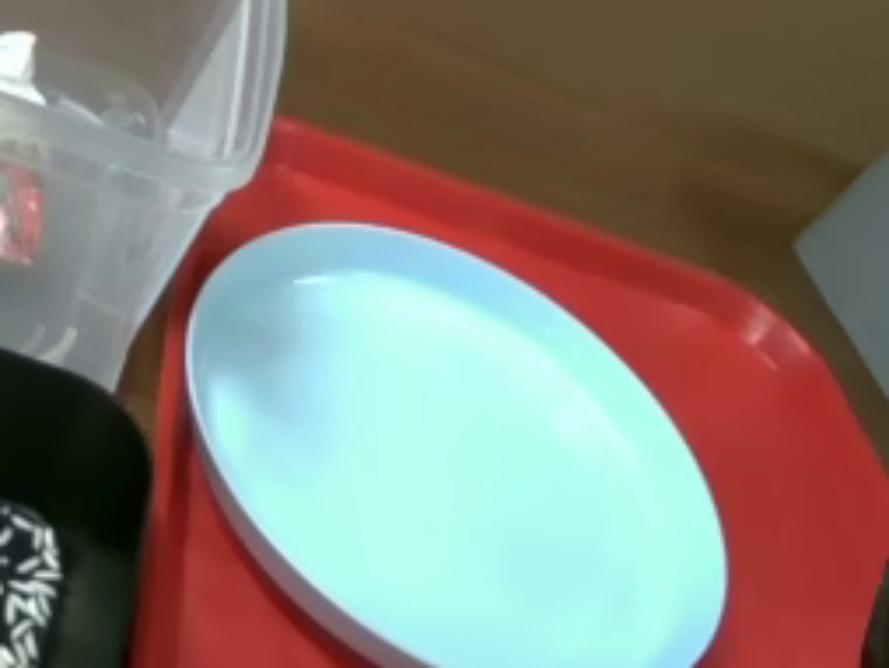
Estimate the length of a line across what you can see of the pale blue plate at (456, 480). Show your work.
Physical size: about 18.2 cm
Opposite edges: (209, 280), (690, 664)
Apparent size = sqrt((690 - 209)^2 + (664 - 280)^2) = 615 px
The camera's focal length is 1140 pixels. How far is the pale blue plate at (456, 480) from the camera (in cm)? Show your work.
Depth = focal length * physical size / apparent size = 1140 * 18.2 / 615 = 33.7 cm
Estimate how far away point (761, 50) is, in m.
0.645
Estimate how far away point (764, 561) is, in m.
0.399
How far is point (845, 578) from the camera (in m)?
0.412
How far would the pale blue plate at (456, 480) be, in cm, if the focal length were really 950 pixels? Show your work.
Depth = focal length * physical size / apparent size = 950 * 18.2 / 615 = 28.1 cm
